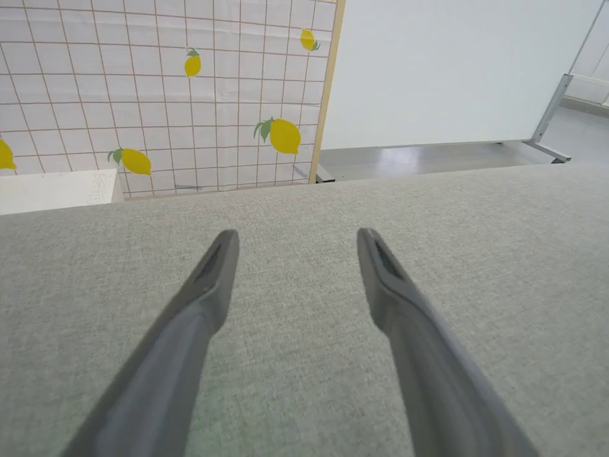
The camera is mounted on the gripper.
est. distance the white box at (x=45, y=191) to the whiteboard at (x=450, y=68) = 46.6in.
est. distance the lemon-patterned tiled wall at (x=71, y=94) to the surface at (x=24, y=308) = 23.1in.
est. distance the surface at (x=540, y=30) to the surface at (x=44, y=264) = 59.5in.
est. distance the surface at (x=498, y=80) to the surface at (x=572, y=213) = 44.1in.
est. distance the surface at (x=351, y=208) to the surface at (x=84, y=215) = 7.4in.
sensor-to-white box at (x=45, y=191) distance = 21.9in.
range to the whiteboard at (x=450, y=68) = 40.6in.
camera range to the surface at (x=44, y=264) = 6.1in.
